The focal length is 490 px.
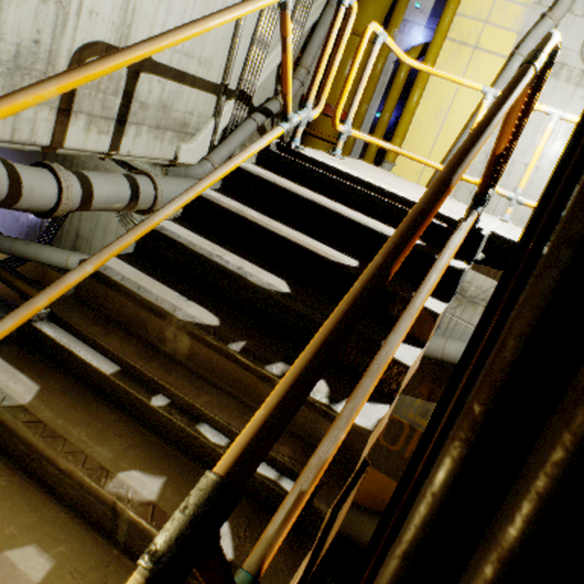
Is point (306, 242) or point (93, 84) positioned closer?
point (306, 242)

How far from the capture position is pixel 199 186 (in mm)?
3385

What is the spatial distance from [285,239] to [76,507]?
6.06 ft

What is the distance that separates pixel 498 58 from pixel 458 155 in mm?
8403

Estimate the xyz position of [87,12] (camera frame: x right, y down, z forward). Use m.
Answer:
(-2.25, -3.14, 5.54)

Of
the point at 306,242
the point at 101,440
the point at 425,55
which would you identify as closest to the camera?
the point at 101,440

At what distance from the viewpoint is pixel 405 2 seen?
9.19 meters

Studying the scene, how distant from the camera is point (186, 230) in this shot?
348 cm

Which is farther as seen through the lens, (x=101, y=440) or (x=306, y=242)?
(x=306, y=242)

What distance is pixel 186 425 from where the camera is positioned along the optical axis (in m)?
2.52

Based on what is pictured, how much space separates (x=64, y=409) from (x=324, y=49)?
127 inches

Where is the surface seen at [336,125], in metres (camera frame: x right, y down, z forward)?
(0.46, -1.66, 4.72)

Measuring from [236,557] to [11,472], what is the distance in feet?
3.81

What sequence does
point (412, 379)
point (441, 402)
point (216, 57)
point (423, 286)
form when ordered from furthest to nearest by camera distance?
point (412, 379)
point (216, 57)
point (441, 402)
point (423, 286)

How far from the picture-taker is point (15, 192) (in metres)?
5.23

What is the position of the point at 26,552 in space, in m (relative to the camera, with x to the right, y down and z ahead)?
(-1.05, 1.04, 2.18)

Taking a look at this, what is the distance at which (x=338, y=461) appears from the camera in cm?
251

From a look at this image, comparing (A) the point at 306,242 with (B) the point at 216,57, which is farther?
(B) the point at 216,57

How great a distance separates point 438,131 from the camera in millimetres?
9272

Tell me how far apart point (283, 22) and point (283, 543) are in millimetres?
3166

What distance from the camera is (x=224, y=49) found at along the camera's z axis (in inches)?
298

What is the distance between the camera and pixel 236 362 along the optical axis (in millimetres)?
2688

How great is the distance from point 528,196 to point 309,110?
637 cm
